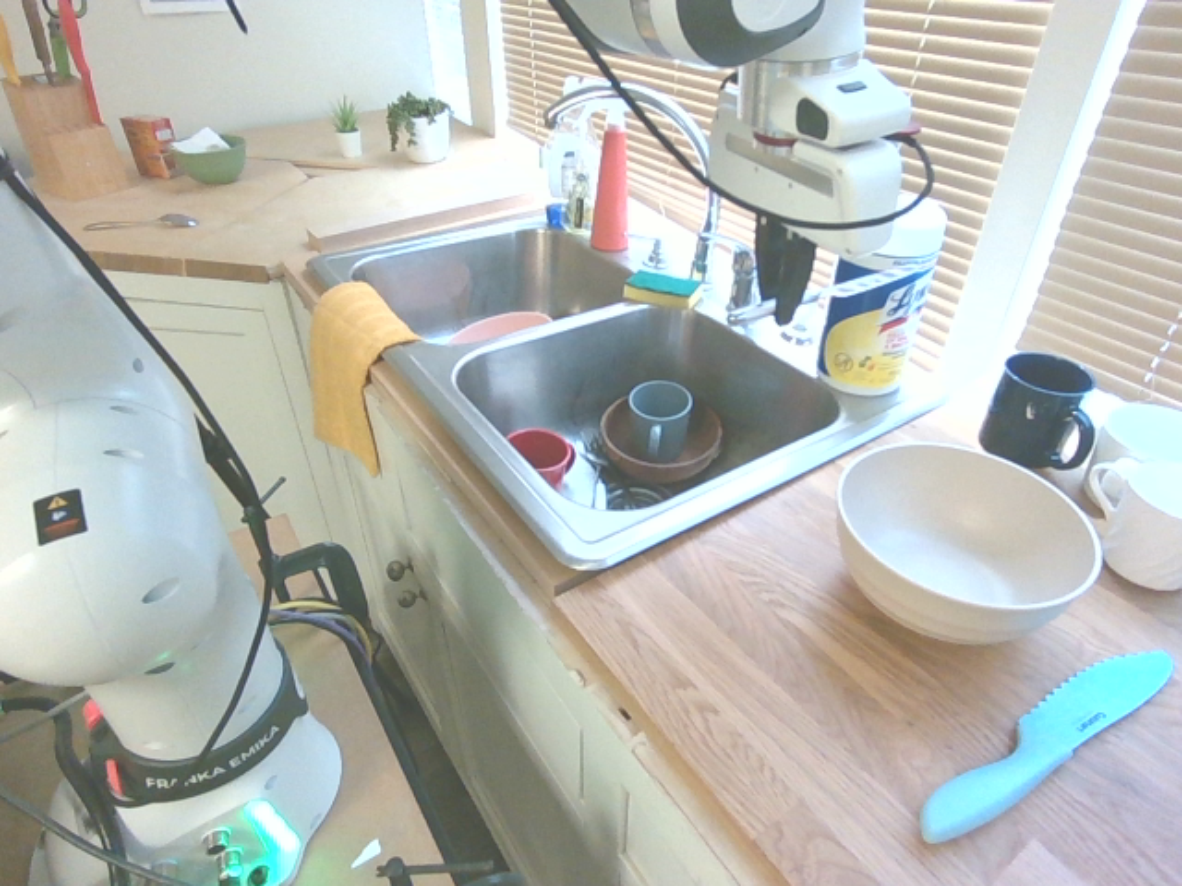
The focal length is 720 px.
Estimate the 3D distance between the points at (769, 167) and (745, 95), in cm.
6.3
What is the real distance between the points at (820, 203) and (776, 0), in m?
0.148
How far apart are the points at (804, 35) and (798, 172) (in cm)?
9.6
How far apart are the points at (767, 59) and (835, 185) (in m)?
0.098
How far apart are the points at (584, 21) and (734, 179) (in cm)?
18.5
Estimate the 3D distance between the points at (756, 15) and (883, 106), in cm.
11.4
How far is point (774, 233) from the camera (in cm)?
61.0
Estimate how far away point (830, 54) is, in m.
0.485
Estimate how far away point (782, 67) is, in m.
0.494
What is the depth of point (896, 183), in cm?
50.0
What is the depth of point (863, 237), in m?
0.510
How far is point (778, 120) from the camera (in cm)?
51.2
